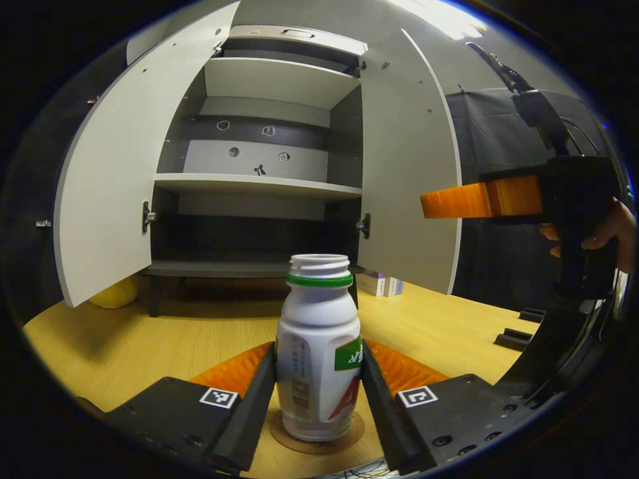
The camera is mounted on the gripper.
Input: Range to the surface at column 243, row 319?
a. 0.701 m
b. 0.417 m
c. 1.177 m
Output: b
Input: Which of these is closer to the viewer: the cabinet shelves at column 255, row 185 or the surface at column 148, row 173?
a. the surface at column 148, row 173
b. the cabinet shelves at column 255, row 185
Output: a
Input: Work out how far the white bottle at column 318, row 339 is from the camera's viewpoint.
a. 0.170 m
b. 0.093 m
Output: b
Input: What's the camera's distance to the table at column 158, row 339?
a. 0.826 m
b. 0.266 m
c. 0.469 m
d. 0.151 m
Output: b
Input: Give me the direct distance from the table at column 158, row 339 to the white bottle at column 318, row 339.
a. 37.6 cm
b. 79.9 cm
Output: a
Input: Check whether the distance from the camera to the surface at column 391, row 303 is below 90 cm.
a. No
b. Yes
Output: b
